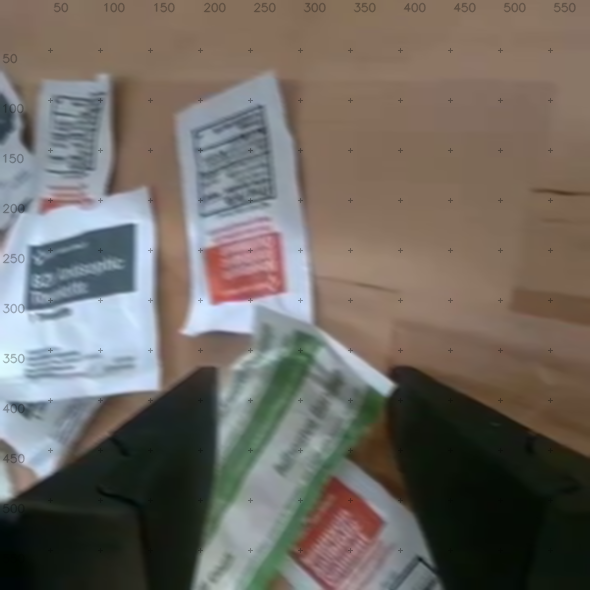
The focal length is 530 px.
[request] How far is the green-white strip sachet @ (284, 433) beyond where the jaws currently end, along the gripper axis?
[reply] 0.6 cm.
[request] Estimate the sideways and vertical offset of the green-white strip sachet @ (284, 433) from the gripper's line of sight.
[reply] 0.5 cm left, then 1.6 cm down.
